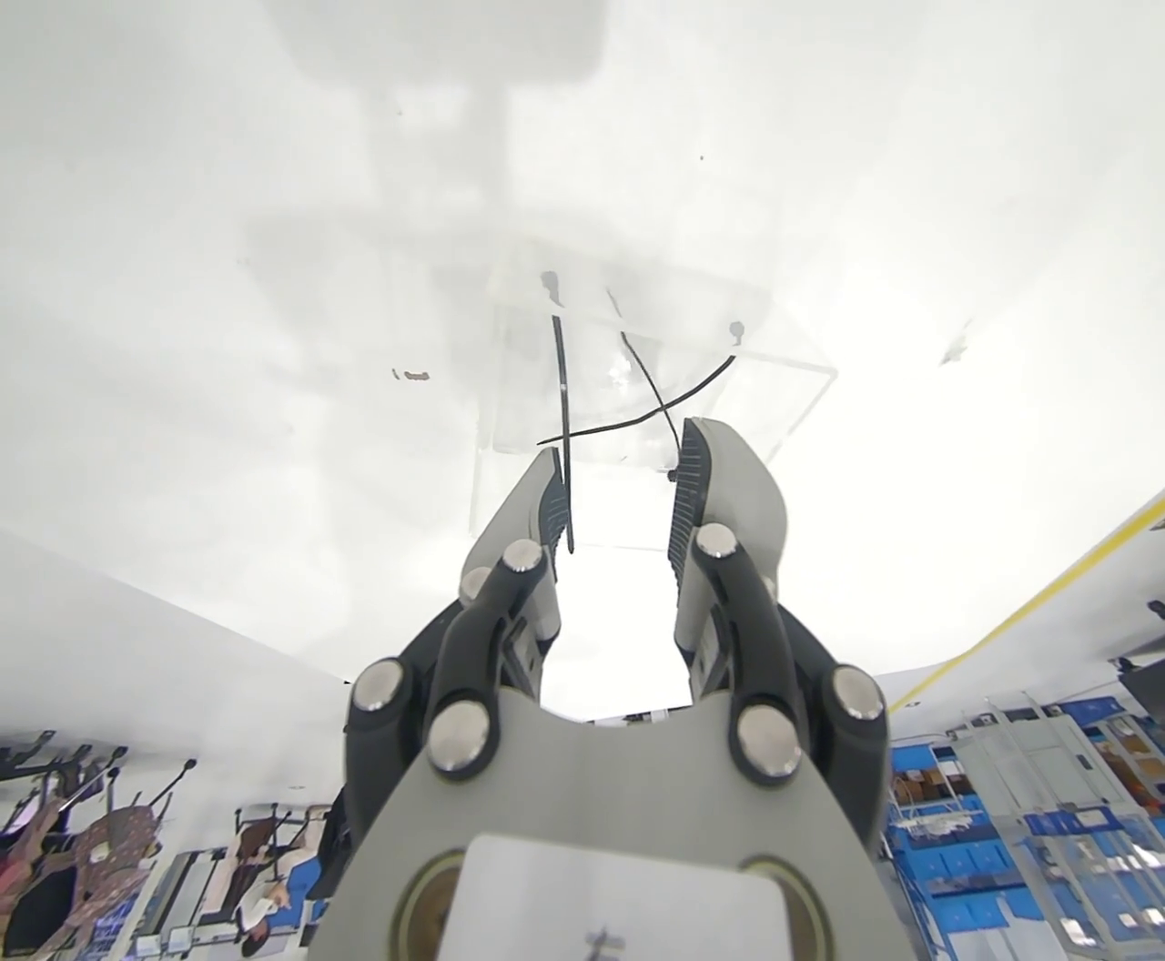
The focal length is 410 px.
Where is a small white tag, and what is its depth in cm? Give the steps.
Location: (528, 899)
Edges: (454, 898), (783, 898)
Size in pixels = 783 - 454 = 329 px
Actual size: about 3.5 cm
Depth = focal length * actual size / size in pixels = 410 * 3.5 / 329 = 4.4 cm
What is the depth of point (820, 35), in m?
0.093
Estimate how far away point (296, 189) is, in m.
0.103
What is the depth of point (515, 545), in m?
0.089
